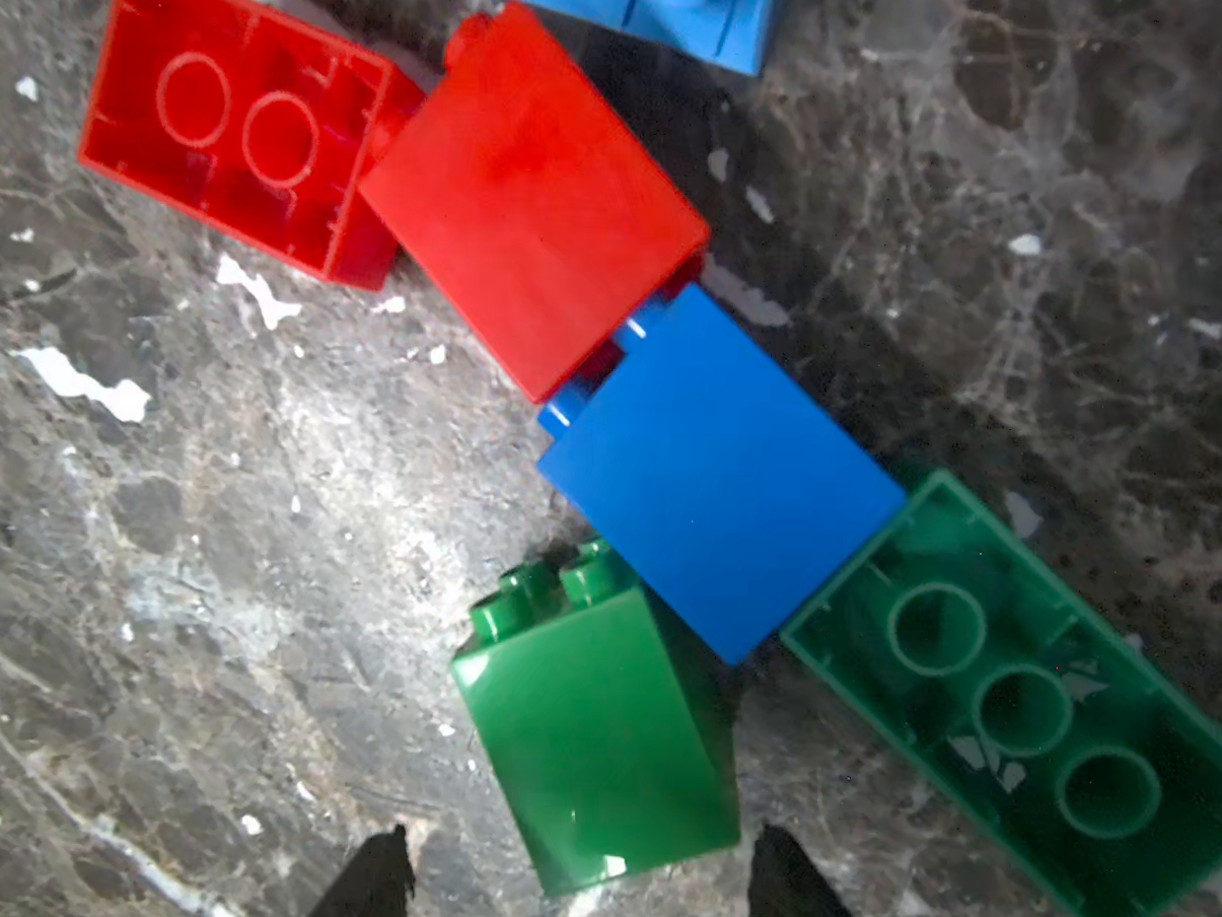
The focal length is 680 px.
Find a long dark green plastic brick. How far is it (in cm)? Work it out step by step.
Pixel: (950, 638)
Endpoints: (959, 804), (1118, 636)
Apparent size = √((1118 - 959)² + (804 - 636)²) = 231 px
True size ≈ 3.1 cm
Distance = focal length × true size / apparent size = 680 × 3.1 / 231 = 9.1 cm
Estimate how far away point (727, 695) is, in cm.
12.8
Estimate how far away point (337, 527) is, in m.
0.138
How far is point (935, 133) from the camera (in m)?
0.109
